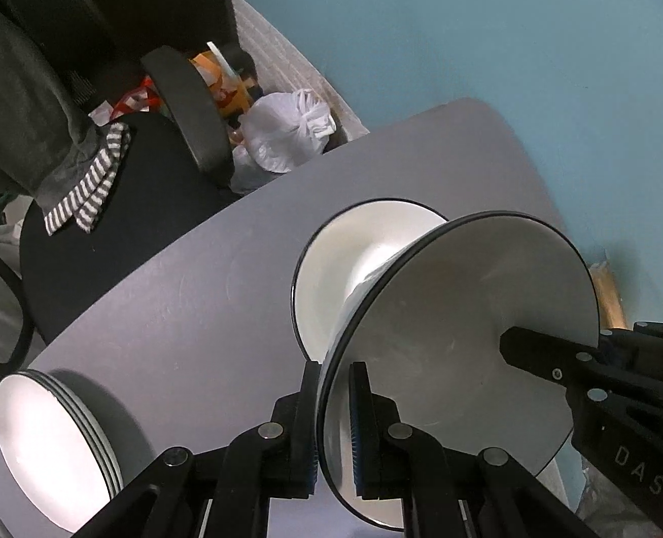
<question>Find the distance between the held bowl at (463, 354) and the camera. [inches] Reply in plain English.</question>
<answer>It's 5.3 inches away.</answer>
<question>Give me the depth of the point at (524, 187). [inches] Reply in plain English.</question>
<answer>10.4 inches, roughly.</answer>
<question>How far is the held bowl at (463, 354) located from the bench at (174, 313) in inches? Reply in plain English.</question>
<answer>Roughly 8.2 inches.</answer>
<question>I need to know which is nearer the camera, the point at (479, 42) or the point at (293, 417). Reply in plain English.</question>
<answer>Looks like the point at (293, 417).</answer>
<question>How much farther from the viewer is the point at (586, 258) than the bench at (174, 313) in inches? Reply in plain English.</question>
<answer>Approximately 1.4 inches.</answer>
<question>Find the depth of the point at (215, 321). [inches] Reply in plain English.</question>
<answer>Maybe 8.9 inches.</answer>
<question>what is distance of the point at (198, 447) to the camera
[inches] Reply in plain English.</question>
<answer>Approximately 8.4 inches.</answer>
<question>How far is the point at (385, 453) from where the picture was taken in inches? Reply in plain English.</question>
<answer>Close to 2.7 inches.</answer>
